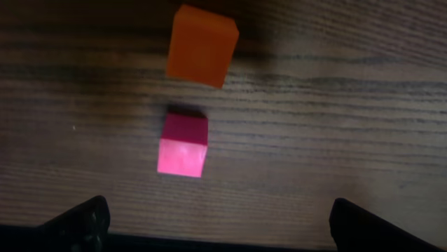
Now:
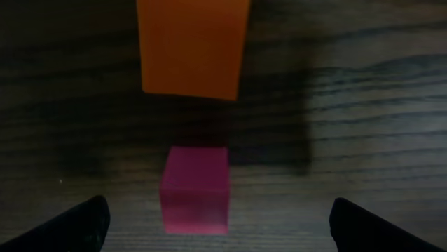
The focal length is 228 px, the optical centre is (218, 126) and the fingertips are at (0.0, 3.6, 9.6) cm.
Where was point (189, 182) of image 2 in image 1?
[180, 138]
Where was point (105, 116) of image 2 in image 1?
[122, 83]
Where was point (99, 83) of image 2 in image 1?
[123, 59]
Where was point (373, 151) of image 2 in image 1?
[306, 136]
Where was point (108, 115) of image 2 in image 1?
[124, 83]
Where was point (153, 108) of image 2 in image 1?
[160, 83]
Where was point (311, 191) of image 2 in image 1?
[262, 159]
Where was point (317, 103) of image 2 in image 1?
[274, 97]
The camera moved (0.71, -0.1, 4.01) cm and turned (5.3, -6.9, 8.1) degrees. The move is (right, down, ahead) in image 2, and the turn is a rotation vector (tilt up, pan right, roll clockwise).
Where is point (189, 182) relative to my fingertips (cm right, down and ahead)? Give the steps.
In image 1: (180, 138)
Lens distortion: small
Corrected for the turn = (180, 138) rotated by (-5.3, 6.9, -8.1) degrees = (211, 162)
Disparity in x = 211 - 189 = 22 px
Pixels from centre = 211 - 218 = -7 px
Depth = (focal length * move right - pixels from centre * move ahead) / disparity = (228 * 0.71 - (-7) * 4.01) / 22 = (161.88 - (-28.07)) / 22 = 189.95 / 22 = 8.6 cm
Right of the camera = (x - centre x) * depth / focal length = (189 - 218) * 8.6 / 228 = -1.1 cm
Down from the camera = (y - centre y) * depth / focal length = (182 - 126) * 8.6 / 228 = 2.1 cm
From the fingertips = (right, down, depth) - fingertips = (-1.1, 2.1, 8.6) - (0.0, 3.6, 9.6) = (-1.1, -1.5, -1.0) cm
Would closing now pinch that exact spot? maybe
